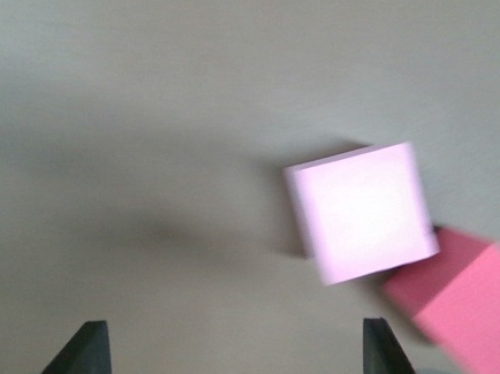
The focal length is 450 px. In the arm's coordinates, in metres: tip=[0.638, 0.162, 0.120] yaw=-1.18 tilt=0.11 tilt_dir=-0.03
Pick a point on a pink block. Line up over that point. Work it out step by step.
Pink block: pixel (472, 299)
Going straight down, the gripper lands at: (240, 253)
Error right in the image: about 0.126 m
Error up in the image: about -0.016 m
Image right, in the arm's axes = (cos(yaw), sin(yaw)) = (cos(-1.18), sin(-1.18)) = (0.381, -0.925)
Image up, in the arm's axes = (-sin(yaw), cos(yaw)) = (0.925, 0.381)
Move = error right * image right + error up * image up = 0.126 * (0.381, -0.925) + (-0.016) * (0.925, 0.381) = (0.033, -0.123) m
New position = tip + move = (0.638, 0.162) + (0.033, -0.123) = (0.671, 0.039) m
Distance to move = sqrt(0.033^2 + (-0.123)^2) = 0.127 m
Lined up to begin with (within 0.02 m)? 0.127 >= 0.02, so no
